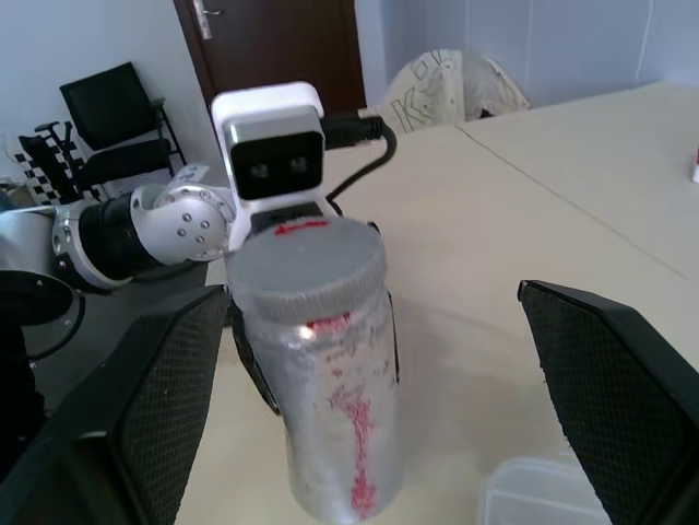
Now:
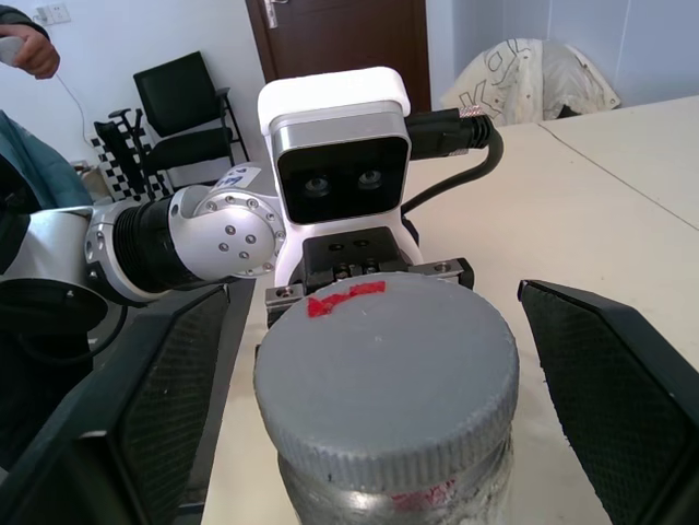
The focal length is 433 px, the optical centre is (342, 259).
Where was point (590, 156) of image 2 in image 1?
[498, 152]
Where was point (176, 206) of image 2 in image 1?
[137, 200]
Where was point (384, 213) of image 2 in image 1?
[312, 191]
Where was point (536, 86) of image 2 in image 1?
[458, 92]
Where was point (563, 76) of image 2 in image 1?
[480, 82]
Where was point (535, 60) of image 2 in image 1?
[456, 69]
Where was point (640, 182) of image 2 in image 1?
[536, 171]
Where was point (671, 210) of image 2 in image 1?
[559, 193]
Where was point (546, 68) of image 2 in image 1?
[466, 76]
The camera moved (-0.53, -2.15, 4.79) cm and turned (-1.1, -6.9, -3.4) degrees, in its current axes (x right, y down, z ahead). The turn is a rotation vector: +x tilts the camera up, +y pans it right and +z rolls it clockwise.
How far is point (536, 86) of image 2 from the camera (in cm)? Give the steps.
In image 1: (458, 92)
Lens distortion: small
Corrected for the turn = (458, 92) rotated by (1.1, 6.9, 3.4) degrees = (528, 84)
Parallax in x = 528 - 536 = -8 px, too small to triangulate
Depth ≈ 119.3 cm
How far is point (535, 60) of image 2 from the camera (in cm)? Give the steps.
In image 1: (456, 69)
Lens distortion: small
Corrected for the turn = (456, 69) rotated by (1.1, 6.9, 3.4) degrees = (527, 60)
Parallax in x = 527 - 535 = -8 px, too small to triangulate
Depth ≈ 121.7 cm
